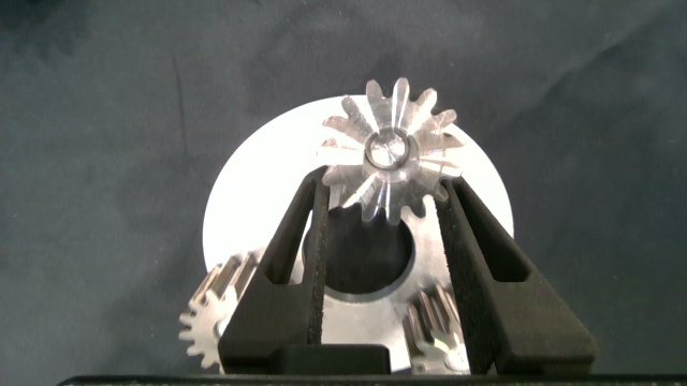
What distance separates the spot at (513, 62) from the camera? Answer: Looks like 139 millimetres.
Looking at this photo, is the spot at (202, 268) or the spot at (457, 256) farther from where the picture was taken? Answer: the spot at (202, 268)
Which is closer: the spot at (410, 128), the spot at (453, 333)? Answer: The spot at (410, 128), by the look of it.
Depth of the spot at (487, 194) from the viewer? Answer: Close to 149 millimetres.
what depth is the spot at (594, 59) at Answer: I'd estimate 138 millimetres.
Estimate how far the spot at (513, 62) lies from the spot at (202, 268) in the physical scene. Answer: About 166 millimetres apart.
